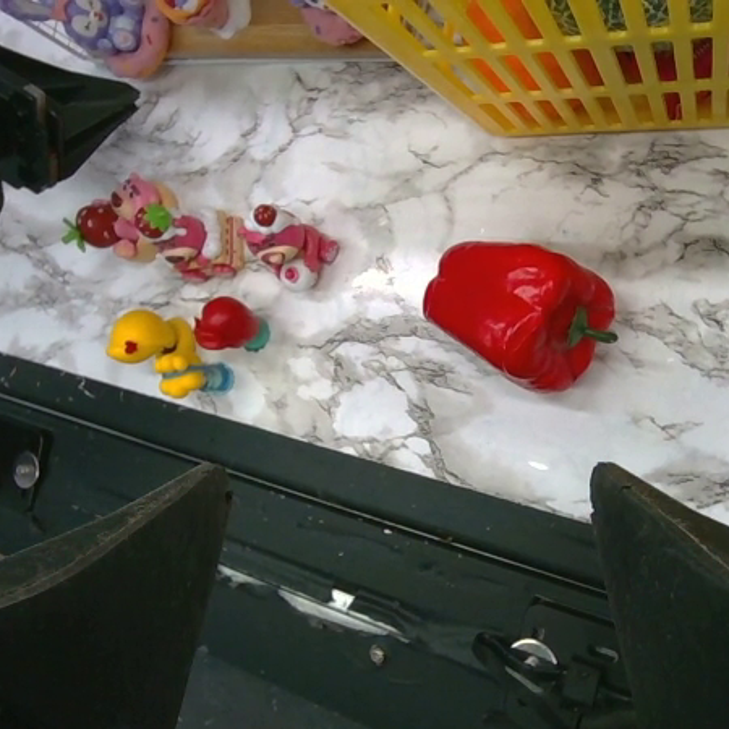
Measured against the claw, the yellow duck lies left.
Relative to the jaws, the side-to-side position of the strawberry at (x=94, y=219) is 23 centimetres to the left.
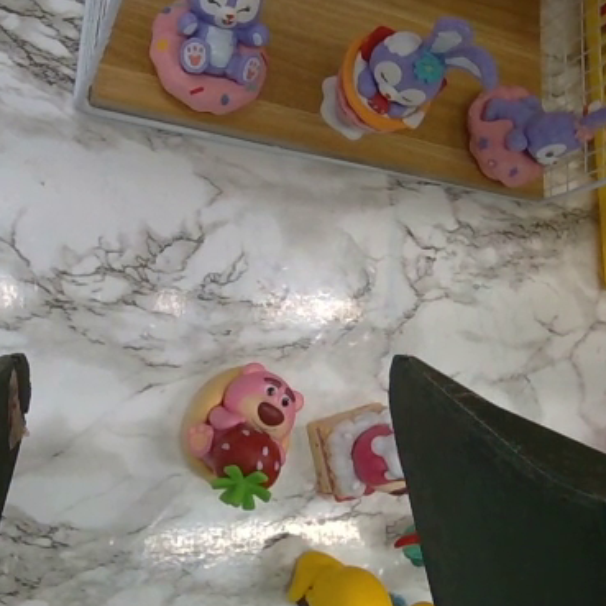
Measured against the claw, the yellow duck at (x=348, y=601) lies right.
